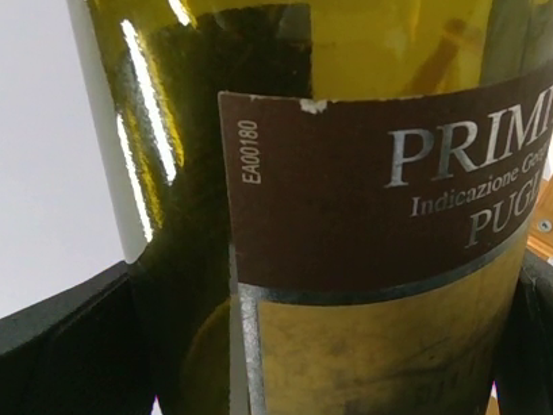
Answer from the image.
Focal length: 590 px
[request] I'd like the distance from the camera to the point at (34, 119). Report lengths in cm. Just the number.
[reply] 66.0
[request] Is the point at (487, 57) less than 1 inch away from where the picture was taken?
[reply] No
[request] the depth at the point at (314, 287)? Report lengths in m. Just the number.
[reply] 0.074
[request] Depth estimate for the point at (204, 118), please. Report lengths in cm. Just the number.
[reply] 6.6
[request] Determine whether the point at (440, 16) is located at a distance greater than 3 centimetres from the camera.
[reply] Yes
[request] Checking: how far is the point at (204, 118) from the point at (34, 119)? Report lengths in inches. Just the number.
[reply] 25.6
